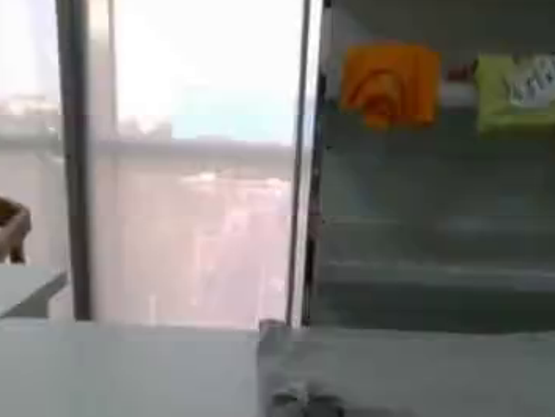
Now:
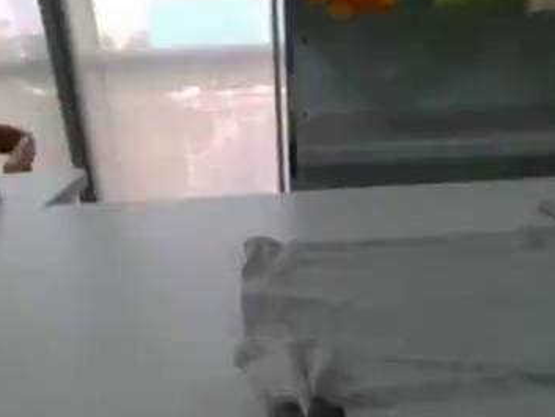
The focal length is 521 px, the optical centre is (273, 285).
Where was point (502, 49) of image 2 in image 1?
[535, 177]
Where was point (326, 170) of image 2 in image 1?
[344, 288]
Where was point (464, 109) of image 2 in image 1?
[493, 233]
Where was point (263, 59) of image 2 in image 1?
[285, 161]
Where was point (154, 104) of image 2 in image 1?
[166, 192]
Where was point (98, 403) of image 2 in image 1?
out of view
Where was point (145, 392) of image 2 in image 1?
out of view
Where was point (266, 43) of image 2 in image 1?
[290, 144]
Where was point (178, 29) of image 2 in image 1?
[201, 121]
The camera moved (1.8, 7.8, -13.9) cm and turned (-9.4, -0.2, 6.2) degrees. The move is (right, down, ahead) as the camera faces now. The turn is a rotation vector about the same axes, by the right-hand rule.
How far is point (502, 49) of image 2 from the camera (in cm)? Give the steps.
Same point in image 1: (535, 177)
Lens distortion: small
Corrected for the turn = (535, 177) rotated by (9.4, 0.2, -6.2) degrees = (533, 54)
Shift in x = 533 − 502 = 31 px
Pixels from centre = 533 − 273 = 260 px
Depth = (focal length × move right − pixels from centre × move ahead) ÷ shift = (521 × 1.8 − 260 × (-13.9)) ÷ 31 = (937.8 − (-3614)) ÷ 31 = 4551.8 ÷ 31 = 146.8 cm
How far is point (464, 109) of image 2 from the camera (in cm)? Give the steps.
Same point in image 1: (493, 233)
Lens distortion: small
Corrected for the turn = (493, 233) rotated by (9.4, 0.2, -6.2) degrees = (491, 120)
Shift in x = 491 − 464 = 27 px
Pixels from centre = 491 − 273 = 218 px
Depth = (focal length × move right − pixels from centre × move ahead) ÷ shift = (521 × 1.8 − 218 × (-13.9)) ÷ 27 = (937.8 − (-3030.2)) ÷ 27 = 3968 ÷ 27 = 147.0 cm
